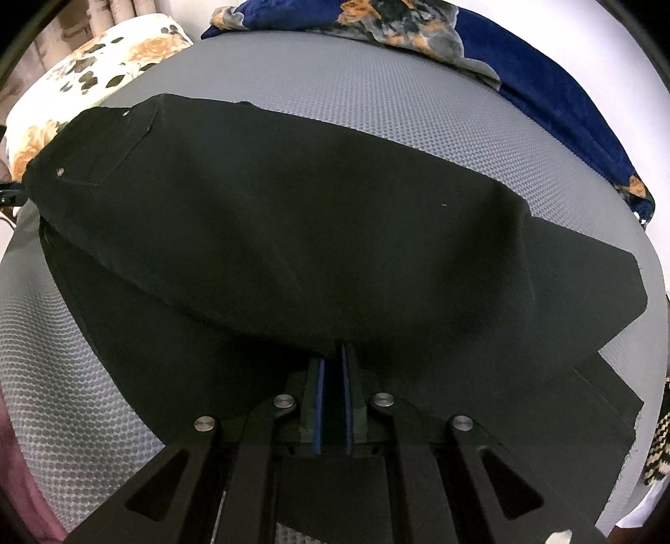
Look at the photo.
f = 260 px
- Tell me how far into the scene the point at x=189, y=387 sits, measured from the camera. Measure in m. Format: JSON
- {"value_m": 0.106}
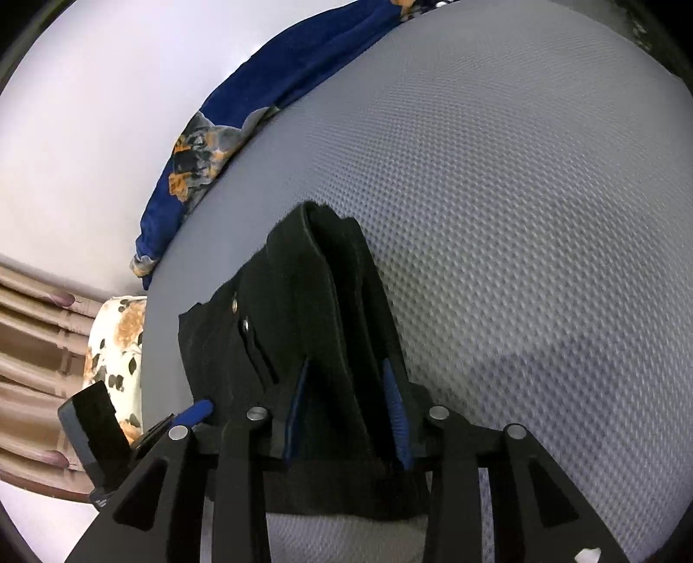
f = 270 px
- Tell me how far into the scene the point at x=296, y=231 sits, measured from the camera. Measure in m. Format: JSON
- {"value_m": 0.140}
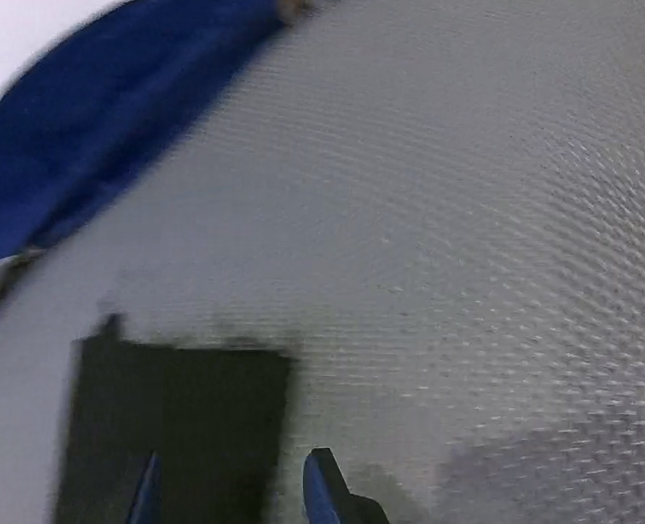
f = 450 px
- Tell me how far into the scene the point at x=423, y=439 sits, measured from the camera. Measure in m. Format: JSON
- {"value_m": 0.131}
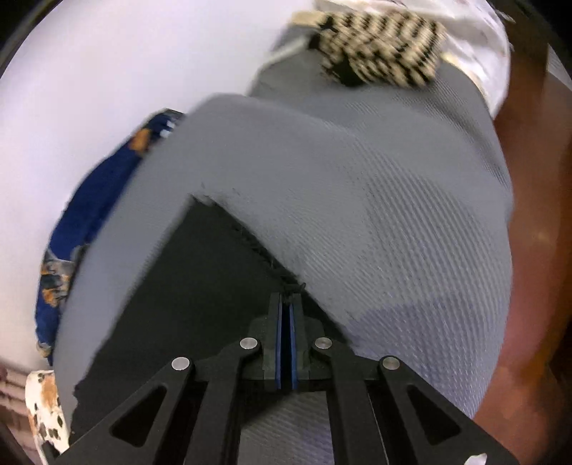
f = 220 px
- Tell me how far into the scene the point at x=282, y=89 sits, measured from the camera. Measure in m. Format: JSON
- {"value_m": 0.419}
